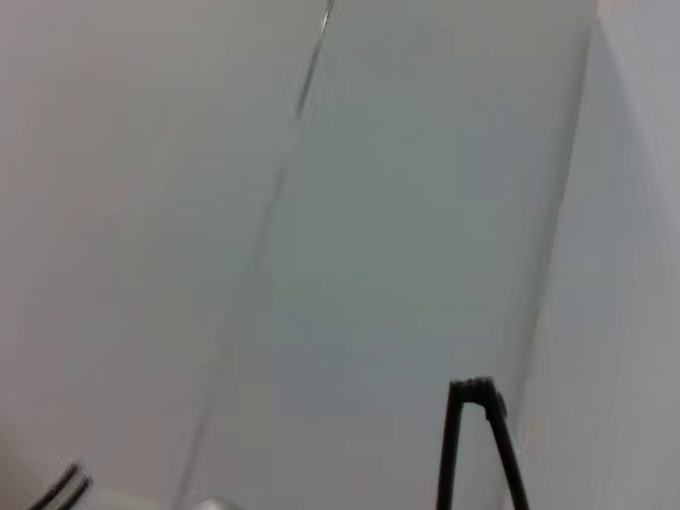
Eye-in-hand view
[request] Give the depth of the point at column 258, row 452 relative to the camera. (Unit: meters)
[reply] I'd say 0.769 meters.
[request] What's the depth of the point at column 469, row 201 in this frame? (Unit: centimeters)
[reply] The camera is 89.9 centimeters from the point at column 469, row 201.
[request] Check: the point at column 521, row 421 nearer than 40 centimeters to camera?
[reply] nope
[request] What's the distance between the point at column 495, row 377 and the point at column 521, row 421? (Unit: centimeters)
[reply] Roughly 6.0 centimeters in a straight line.
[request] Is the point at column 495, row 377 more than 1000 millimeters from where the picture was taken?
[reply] nope
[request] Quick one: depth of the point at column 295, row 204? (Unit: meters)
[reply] I'd say 0.830 meters.
